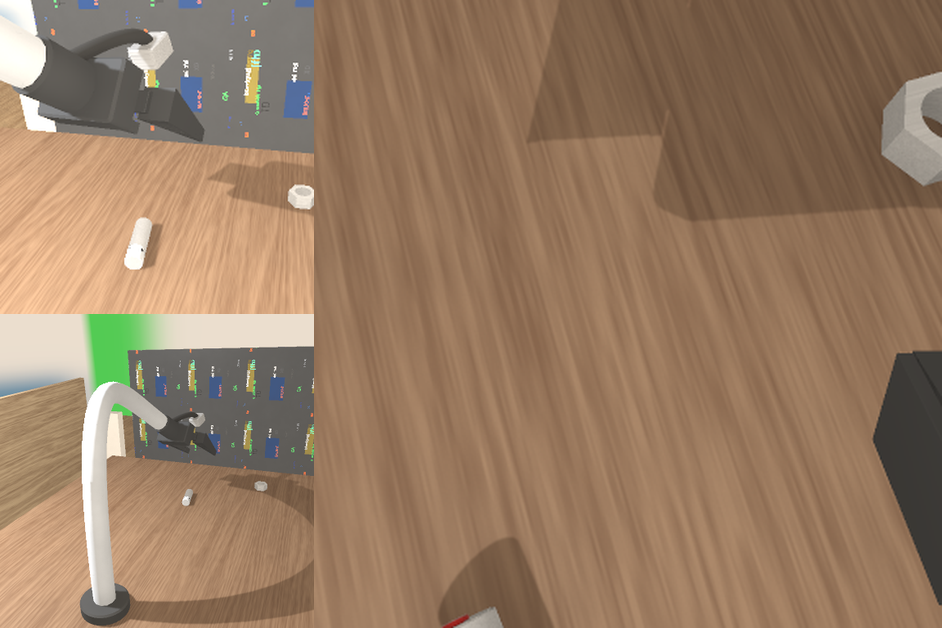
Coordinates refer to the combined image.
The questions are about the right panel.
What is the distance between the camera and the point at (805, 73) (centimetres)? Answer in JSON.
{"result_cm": 26.4}
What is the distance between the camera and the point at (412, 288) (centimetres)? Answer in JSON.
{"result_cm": 22.1}
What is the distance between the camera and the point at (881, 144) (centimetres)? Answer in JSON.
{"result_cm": 25.8}
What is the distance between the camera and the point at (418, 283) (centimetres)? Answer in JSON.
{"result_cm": 22.2}
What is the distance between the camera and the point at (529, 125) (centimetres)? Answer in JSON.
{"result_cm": 24.3}
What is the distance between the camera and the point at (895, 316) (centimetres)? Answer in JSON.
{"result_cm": 23.9}
